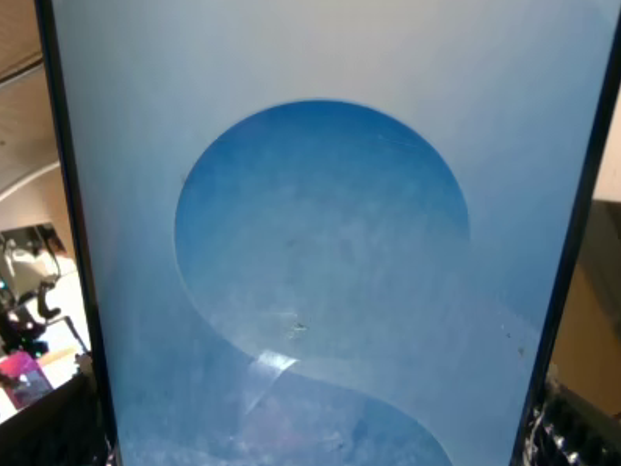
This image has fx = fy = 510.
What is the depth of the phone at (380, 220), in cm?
7.9
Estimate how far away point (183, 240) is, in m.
0.08
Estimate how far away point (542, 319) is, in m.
0.08
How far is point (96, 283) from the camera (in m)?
0.08
